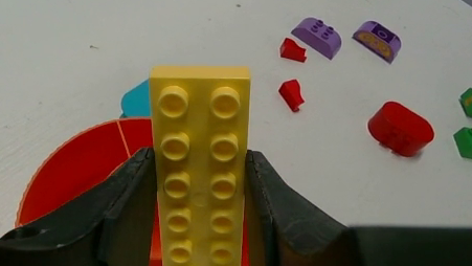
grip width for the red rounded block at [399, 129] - 6 cm
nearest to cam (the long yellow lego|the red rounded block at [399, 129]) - The long yellow lego
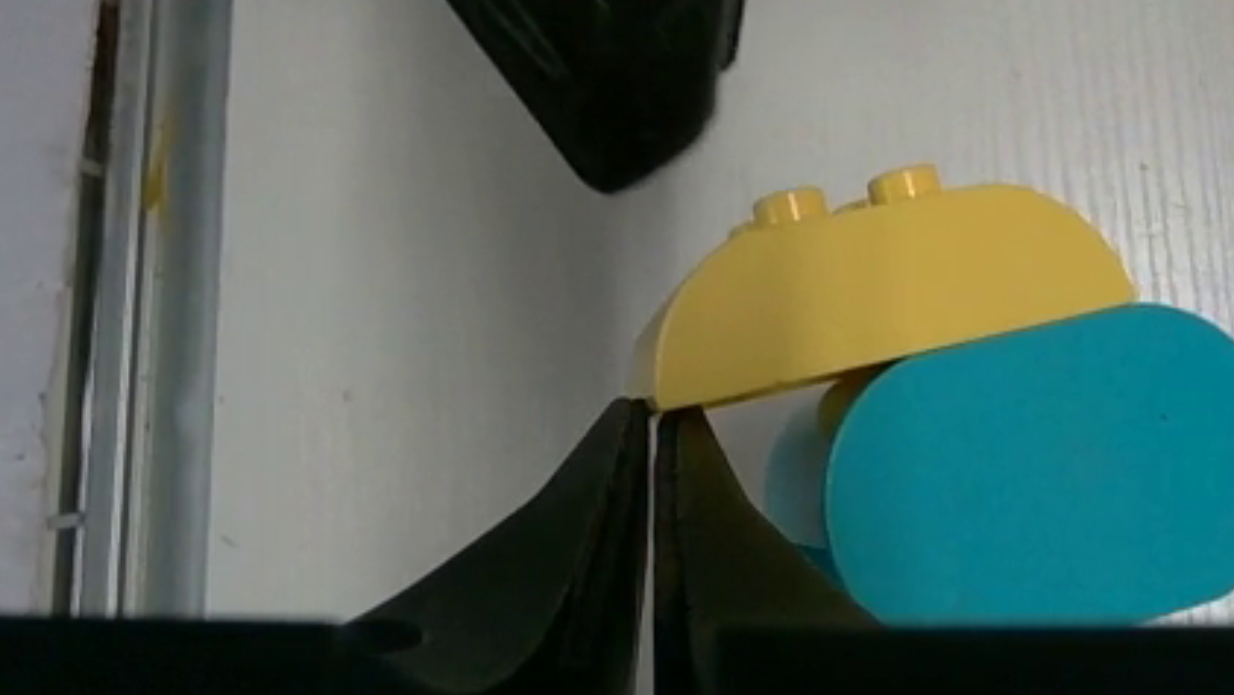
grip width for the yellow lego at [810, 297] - 2 cm
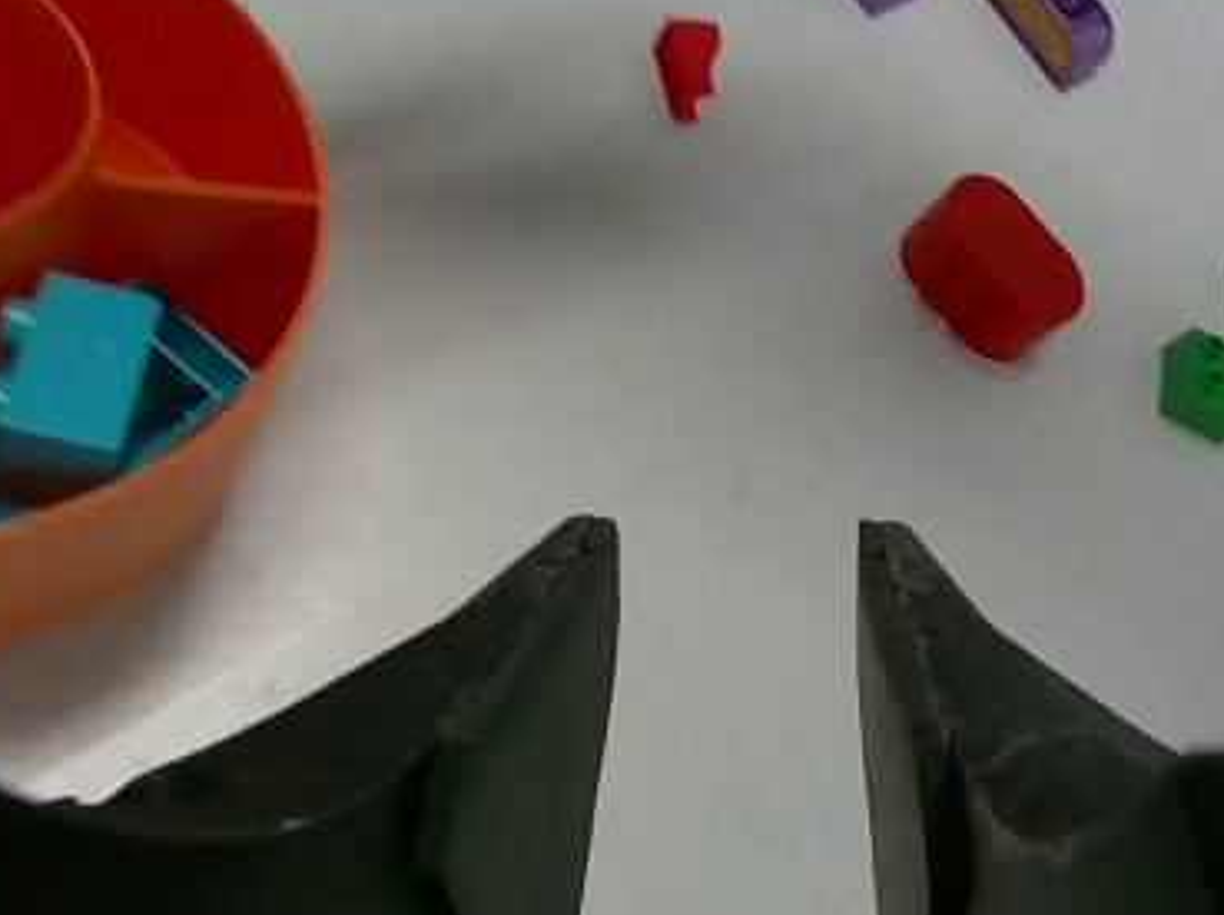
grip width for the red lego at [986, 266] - 6 cm
